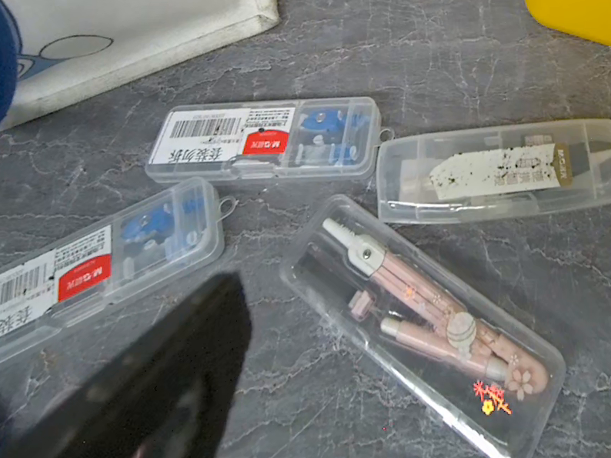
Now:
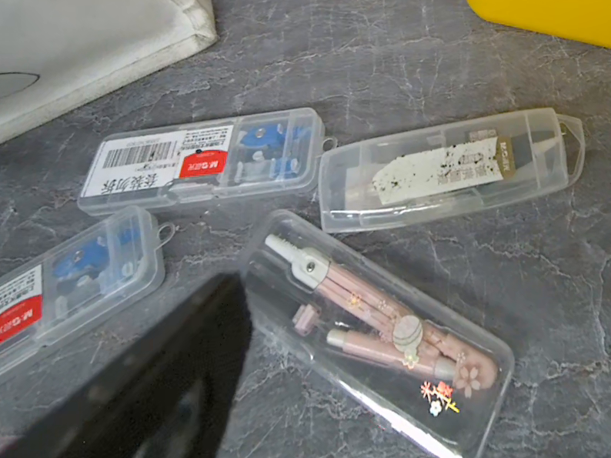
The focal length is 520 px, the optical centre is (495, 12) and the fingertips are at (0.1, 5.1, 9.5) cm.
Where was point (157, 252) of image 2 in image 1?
[218, 224]
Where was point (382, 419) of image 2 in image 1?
[433, 412]
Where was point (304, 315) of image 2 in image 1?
[360, 301]
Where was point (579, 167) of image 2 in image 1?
out of view
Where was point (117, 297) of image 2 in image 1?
[180, 264]
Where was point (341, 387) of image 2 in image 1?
[393, 375]
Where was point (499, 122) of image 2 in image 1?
[555, 129]
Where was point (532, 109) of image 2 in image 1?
[589, 119]
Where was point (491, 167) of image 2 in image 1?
[548, 173]
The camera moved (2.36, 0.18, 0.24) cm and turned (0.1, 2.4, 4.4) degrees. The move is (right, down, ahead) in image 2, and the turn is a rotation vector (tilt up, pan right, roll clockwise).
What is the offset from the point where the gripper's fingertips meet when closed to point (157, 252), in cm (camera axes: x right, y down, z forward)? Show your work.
In image 1: (218, 224)
Lens distortion: small
Without the rotation = (218, 224) rotated by (-0.1, -2.4, -4.4) degrees = (207, 252)
Shift in x = 207 - 157 = 50 px
Pixels from centre = 207 - 495 = -288 px
Depth = (focal length × move right - pixels from centre × move ahead) / shift = (520 × 2.36 - (-288) × 0.24) / 50 = (1227.2 - (-69.12)) / 50 = 1296.32 / 50 = 25.9 cm
Right of the camera ≈ -16.9 cm
Down from the camera ≈ 11.3 cm
Offset = (right, down, depth) - fingertips = (-16.9, 11.3, 25.9) - (0.1, 5.1, 9.5) = (-17.0, 6.2, 16.4) cm
Between the fingers? no
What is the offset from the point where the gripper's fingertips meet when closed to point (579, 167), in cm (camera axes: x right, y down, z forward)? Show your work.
In image 1: out of view, so can't triangulate
Depth ≈ 27.2 cm
Right of the camera ≈ 4.4 cm
Down from the camera ≈ 7.6 cm
Offset = (right, down, depth) - fingertips = (4.4, 7.6, 27.2) - (0.1, 5.1, 9.5) = (4.3, 2.5, 17.7) cm
Between the fingers? no
